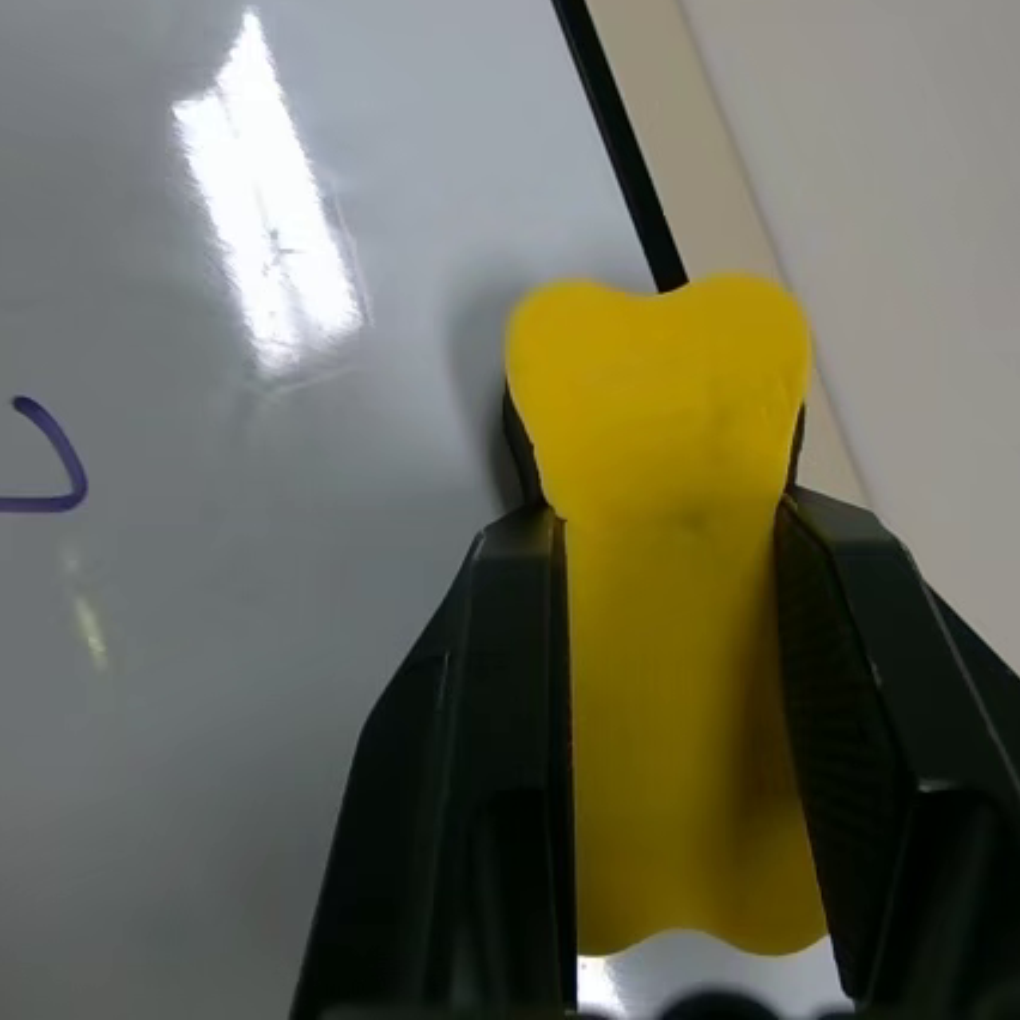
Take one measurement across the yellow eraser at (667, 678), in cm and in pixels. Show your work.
Actual size: about 6.3 cm
Opposite edges: (658, 295), (673, 929)
Apparent size = sqrt((673 - 658)^2 + (929 - 295)^2) = 634 px
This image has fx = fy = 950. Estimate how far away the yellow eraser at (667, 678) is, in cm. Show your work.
Depth = focal length * actual size / apparent size = 950 * 6.3 / 634 = 9.4 cm
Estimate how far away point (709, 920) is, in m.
0.090
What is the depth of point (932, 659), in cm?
6.9
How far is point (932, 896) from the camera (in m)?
0.064
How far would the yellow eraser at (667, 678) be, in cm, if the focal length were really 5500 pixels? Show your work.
Depth = focal length * actual size / apparent size = 5500 * 6.3 / 634 = 54.7 cm
